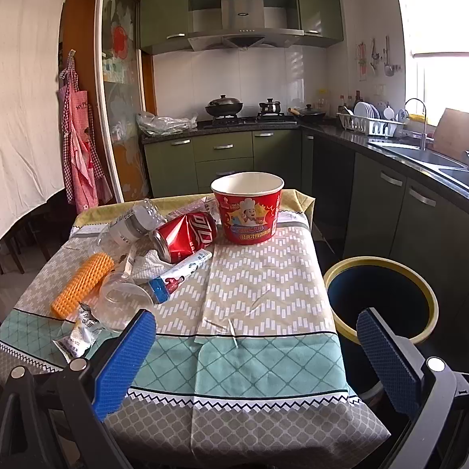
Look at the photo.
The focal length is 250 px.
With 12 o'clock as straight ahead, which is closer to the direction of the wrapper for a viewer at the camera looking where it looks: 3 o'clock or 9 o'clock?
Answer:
9 o'clock
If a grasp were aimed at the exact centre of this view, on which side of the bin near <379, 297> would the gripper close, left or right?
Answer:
left
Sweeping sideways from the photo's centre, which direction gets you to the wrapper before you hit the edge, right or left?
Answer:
left
